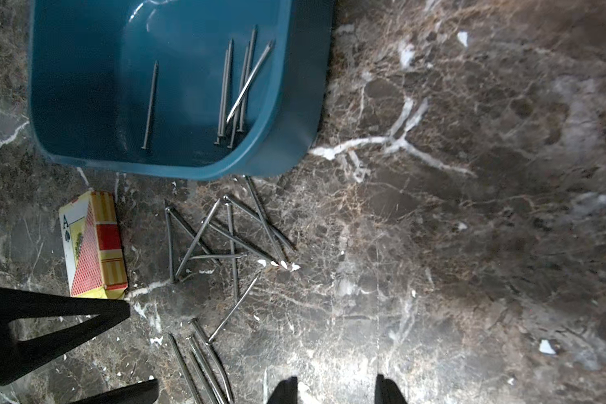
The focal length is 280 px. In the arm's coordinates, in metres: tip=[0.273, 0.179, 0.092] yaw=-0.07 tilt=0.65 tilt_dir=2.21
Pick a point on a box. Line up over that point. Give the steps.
Box: pixel (89, 223)
Where the gripper would land: (393, 323)
Offset right in the image ≈ -0.293 m
Offset up in the image ≈ 0.060 m
Image right, in the arm's axes = (cos(yaw), sin(yaw)) = (cos(-0.07), sin(-0.07)) = (0.998, -0.070)
Image up, in the arm's axes = (-sin(yaw), cos(yaw)) = (0.070, 0.998)
Move = offset right × image right + offset up × image up = -0.293 × (0.998, -0.070) + 0.060 × (0.070, 0.998) = (-0.288, 0.080) m
Goal = tip + move = (0.273, 0.179) + (-0.288, 0.080) = (-0.015, 0.259) m
Distance to move = √((-0.288)² + 0.080²) = 0.299 m
Already lined up (within 0.02 m)? 0.299 ≥ 0.02, so no
